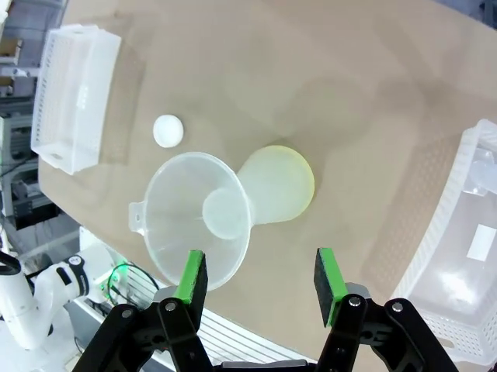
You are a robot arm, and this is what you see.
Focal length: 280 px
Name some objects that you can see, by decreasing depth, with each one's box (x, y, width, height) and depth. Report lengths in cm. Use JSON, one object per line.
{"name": "white plastic basket", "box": [31, 25, 89, 149], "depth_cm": 51.4}
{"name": "white round cap", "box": [153, 115, 31, 33], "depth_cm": 43.8}
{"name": "white plastic basket", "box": [392, 119, 105, 247], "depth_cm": 31.7}

